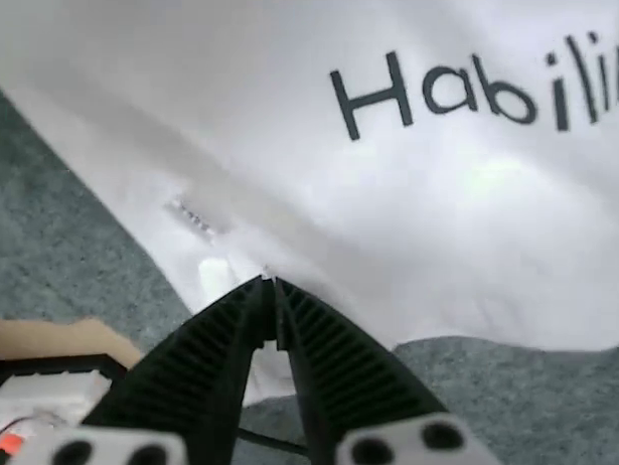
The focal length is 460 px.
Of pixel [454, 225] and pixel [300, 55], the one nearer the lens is pixel [300, 55].
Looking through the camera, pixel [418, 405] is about 86mm away.
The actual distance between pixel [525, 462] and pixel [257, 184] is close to 187mm.
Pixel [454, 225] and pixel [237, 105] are 79mm apart.
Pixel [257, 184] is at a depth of 152mm.
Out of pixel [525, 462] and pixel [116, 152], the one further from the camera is pixel [525, 462].
